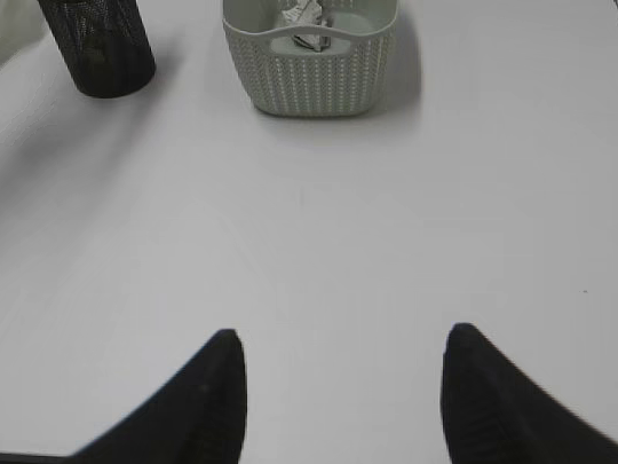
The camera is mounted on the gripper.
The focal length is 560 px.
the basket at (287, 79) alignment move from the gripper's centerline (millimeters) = left 42; up 12
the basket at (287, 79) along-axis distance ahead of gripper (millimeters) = 386
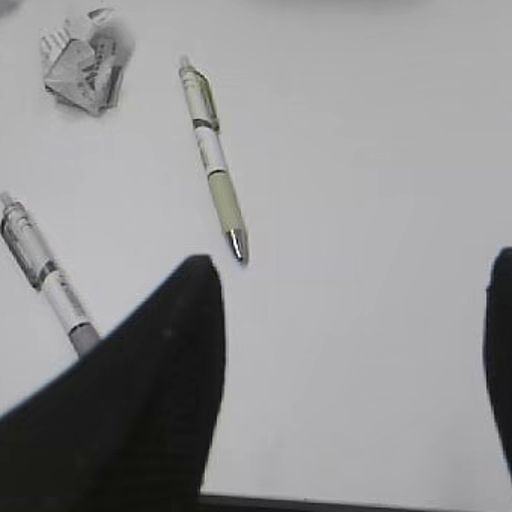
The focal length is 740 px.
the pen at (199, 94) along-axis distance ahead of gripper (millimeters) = 313
